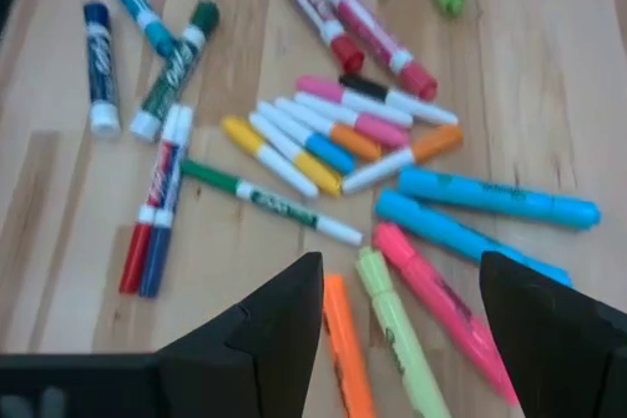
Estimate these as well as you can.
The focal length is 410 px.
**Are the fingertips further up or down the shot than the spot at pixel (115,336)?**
Up.

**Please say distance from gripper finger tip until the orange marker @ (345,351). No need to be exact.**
Approximately 5 inches.

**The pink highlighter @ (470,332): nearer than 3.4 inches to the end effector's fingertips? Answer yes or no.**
No.

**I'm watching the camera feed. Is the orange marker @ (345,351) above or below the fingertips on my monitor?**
Below.

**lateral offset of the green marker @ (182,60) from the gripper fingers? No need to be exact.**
6 inches left.

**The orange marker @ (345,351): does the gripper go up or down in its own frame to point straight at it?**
Down.

